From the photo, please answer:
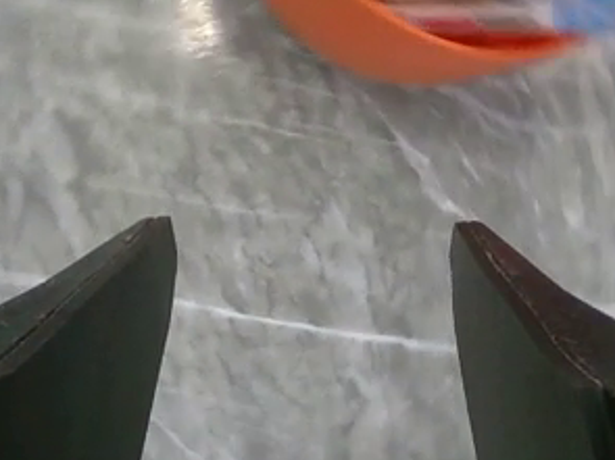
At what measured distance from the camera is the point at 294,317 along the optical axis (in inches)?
13.21

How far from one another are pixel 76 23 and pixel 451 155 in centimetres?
16.1

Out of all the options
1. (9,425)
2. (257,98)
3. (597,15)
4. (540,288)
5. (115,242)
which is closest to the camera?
(9,425)

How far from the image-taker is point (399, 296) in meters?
0.344

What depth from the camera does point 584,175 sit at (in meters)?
0.359

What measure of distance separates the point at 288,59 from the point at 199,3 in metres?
0.042

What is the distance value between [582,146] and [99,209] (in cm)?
20.7

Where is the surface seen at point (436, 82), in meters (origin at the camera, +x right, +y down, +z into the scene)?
(0.045, -0.052, 0.283)

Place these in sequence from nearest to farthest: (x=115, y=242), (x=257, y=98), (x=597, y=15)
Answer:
(x=115, y=242) < (x=597, y=15) < (x=257, y=98)

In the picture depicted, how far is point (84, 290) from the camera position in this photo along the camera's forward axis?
0.109 metres

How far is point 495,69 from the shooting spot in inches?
10.18

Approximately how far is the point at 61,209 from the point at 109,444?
8.31 inches

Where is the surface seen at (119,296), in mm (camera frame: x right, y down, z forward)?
(-27, 9, 120)

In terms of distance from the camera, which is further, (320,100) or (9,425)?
(320,100)

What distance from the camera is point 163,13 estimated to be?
316 mm

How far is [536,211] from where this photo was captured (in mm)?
355

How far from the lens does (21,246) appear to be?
312 mm

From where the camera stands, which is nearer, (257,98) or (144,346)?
(144,346)

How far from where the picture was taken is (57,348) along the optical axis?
9.5 cm

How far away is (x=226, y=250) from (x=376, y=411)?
0.298ft

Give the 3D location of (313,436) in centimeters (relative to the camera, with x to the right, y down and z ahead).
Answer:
(0.3, 8.2, 34.0)

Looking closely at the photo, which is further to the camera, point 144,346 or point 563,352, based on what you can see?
point 144,346

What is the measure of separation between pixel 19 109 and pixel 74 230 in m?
0.050
